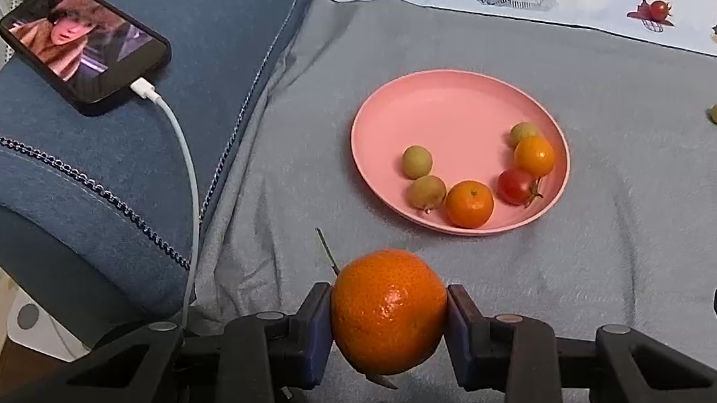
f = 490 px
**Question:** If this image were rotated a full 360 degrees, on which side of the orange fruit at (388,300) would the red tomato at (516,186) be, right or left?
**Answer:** Right.

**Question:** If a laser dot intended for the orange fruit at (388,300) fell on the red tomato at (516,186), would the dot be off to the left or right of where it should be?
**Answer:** Right.

